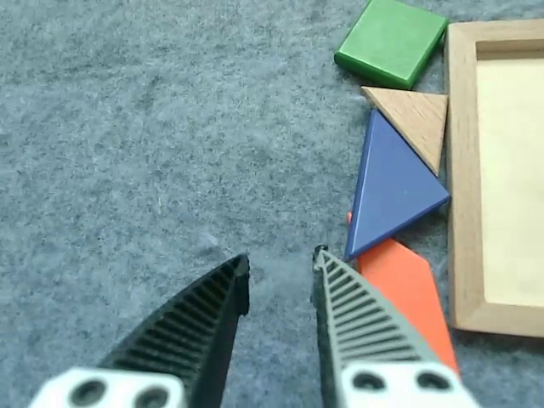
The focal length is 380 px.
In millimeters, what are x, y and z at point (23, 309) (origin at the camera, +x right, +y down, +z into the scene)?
(-111, 47, 172)

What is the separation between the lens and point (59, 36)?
0.21 m

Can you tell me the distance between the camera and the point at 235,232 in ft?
0.53

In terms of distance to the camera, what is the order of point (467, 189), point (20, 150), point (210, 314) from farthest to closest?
point (20, 150), point (467, 189), point (210, 314)

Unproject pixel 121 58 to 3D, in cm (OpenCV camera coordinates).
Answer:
(-7.7, -7.5, 19.7)

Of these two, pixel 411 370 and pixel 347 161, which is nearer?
pixel 411 370

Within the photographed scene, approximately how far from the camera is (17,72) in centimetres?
21.1

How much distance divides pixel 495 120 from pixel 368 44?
5.9cm

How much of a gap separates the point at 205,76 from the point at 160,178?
0.174ft

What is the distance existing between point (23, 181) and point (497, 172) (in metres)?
0.21

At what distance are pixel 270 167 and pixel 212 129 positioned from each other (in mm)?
34

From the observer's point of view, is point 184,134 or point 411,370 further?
point 184,134

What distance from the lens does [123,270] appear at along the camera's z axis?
0.17 m

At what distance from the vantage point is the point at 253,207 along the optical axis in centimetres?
16.3

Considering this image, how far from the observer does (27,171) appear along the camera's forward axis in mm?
194

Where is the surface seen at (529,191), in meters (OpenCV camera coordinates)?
(0.096, -0.005, 0.142)

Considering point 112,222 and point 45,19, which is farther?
point 45,19

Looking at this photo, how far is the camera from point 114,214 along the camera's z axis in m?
0.18

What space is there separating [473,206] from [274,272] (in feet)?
0.26

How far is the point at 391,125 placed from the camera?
0.503 feet

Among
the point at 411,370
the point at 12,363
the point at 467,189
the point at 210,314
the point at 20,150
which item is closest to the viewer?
the point at 411,370

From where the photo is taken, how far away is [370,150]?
150 millimetres

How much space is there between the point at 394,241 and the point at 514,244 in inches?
1.68
